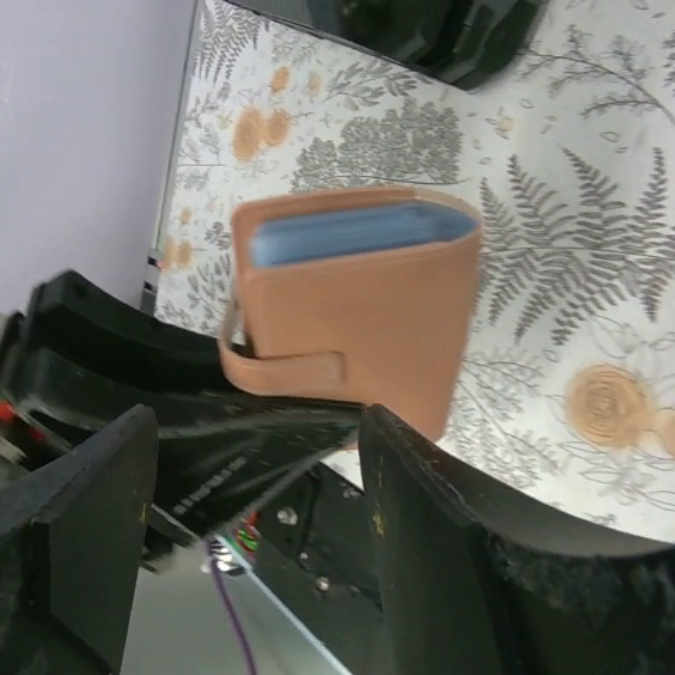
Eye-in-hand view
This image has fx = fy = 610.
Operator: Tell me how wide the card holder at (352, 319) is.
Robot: 0.079 m.
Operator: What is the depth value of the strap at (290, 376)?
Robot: 0.205 m.
